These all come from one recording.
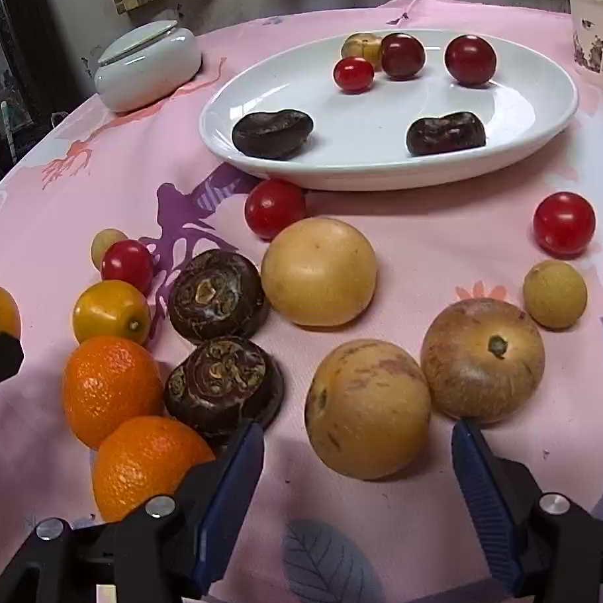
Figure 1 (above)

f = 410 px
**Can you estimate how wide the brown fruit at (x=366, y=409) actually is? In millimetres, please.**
The brown fruit at (x=366, y=409): about 37 mm.

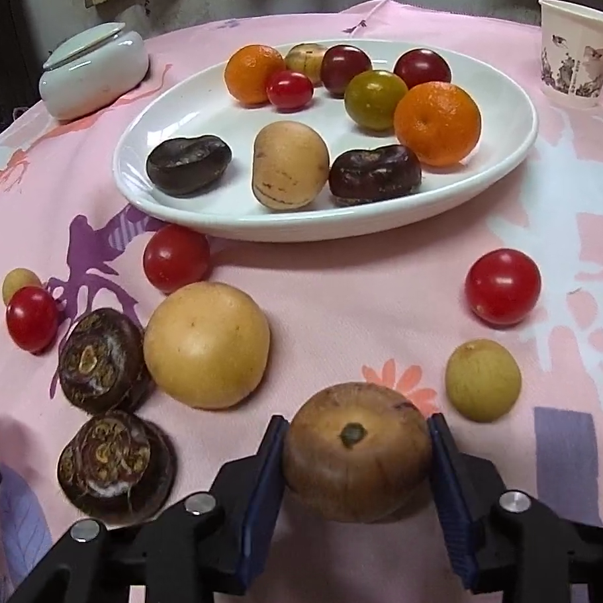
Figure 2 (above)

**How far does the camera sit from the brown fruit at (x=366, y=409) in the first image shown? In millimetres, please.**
About 105 mm from the camera.

